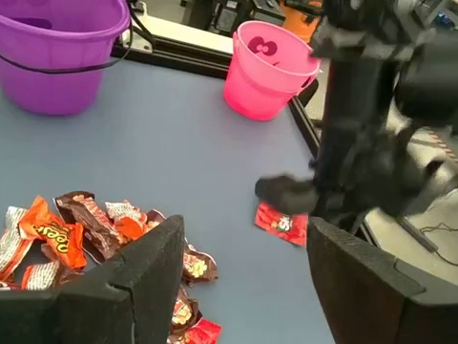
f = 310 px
- A rope from the camera is just long enough to reach the red packet @ [285, 225]. Would it reach the orange wrapper @ [43, 225] too?
- yes
- Viewing this image upside down (turned, not mirrored), which side of the red packet @ [285, 225] is the orange wrapper @ [43, 225] on, left or right?
- right
- In an image editor, if I drag the orange wrapper @ [43, 225] horizontally until it overlaps the gripper, which direction, right or left, do I drag?
- right
- A robot must reject the incorrect claim about distance to the camera. Which does it reject: the red packet @ [285, 225] is nearer or the orange wrapper @ [43, 225] is nearer?
- the red packet is nearer
